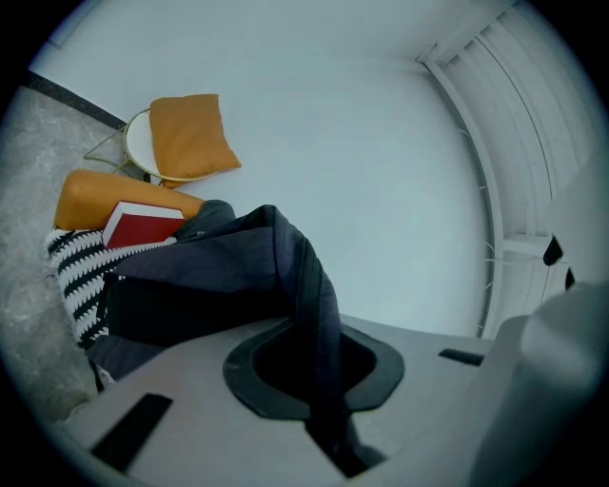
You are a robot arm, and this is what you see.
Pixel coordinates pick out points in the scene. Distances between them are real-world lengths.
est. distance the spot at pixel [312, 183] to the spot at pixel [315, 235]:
298 mm.
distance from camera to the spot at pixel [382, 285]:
878 mm.
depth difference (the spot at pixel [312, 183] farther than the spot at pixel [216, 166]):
185 mm.
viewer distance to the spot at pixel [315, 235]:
808 mm.
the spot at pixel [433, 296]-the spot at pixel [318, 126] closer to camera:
The spot at pixel [318, 126].
